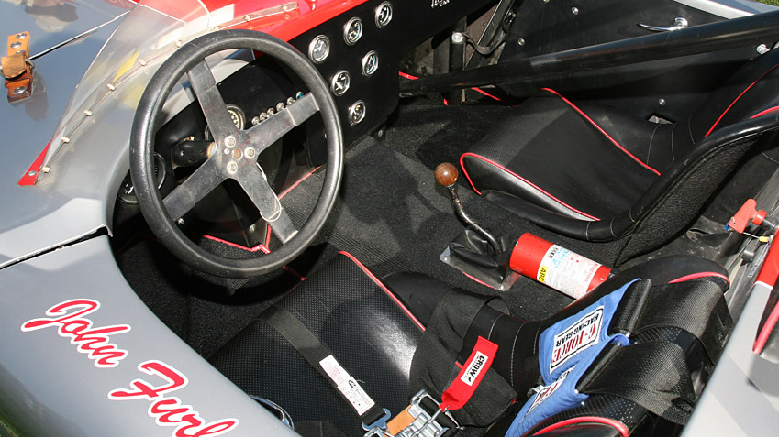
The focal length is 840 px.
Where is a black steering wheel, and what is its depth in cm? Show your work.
Position in the image: (232, 152)
Edges: (230, 276), (234, 30)
Size in the image = √((234 − 230)² + (276 − 30)²) = 246 px
Actual size ≈ 35.8 cm
Distance from the camera = focal length × actual size / size in the image = 840 × 35.8 / 246 = 122.2 cm
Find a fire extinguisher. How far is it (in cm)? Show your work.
Position in the image: (556, 266)
Edges: (512, 250), (601, 281)
Size in the image = √((601 − 512)² + (281 − 250)²) = 94 px
Actual size ≈ 17.9 cm
Distance from the camera = focal length × actual size / size in the image = 840 × 17.9 / 94 = 160.0 cm
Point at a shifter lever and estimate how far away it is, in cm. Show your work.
Position in the image: (450, 185)
Edges: (438, 165), (497, 256)
Size in the image = √((497 − 438)² + (256 − 165)²) = 108 px
Actual size ≈ 21.6 cm
Distance from the camera = focal length × actual size / size in the image = 840 × 21.6 / 108 = 168.0 cm
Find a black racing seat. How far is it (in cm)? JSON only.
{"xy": [632, 154], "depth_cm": 180.1}
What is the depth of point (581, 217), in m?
1.630
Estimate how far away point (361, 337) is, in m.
1.429
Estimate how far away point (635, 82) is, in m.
1.854
